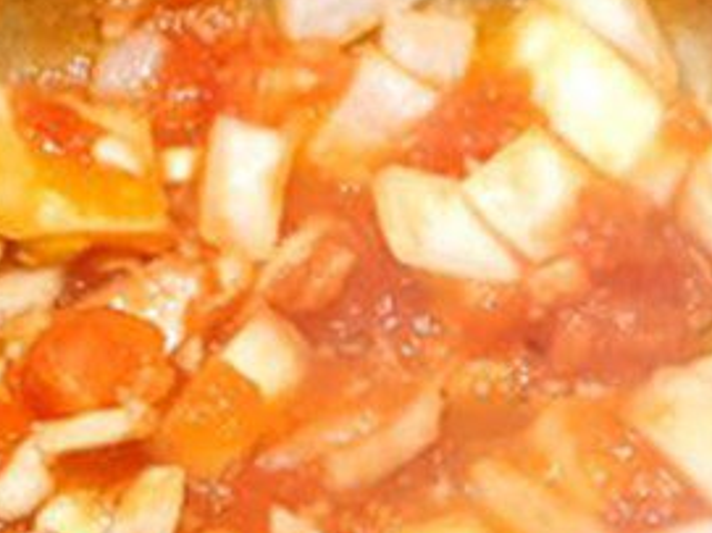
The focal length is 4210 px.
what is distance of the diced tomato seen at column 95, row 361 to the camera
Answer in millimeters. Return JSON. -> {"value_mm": 479}
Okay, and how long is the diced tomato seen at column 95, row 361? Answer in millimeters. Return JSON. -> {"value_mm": 17}
